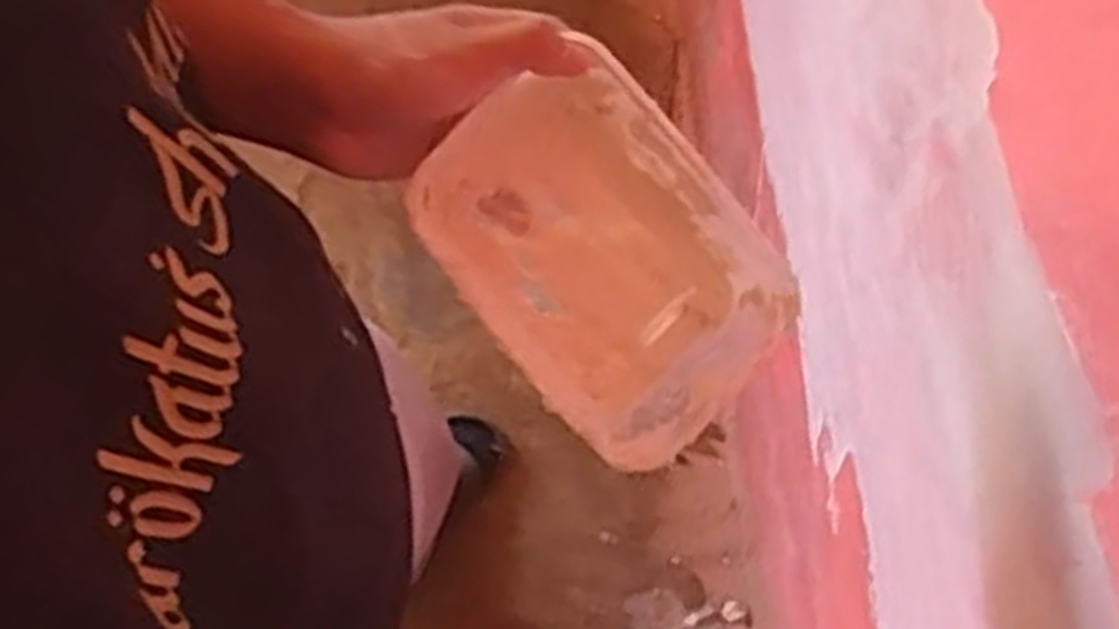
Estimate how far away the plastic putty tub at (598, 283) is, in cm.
55.9
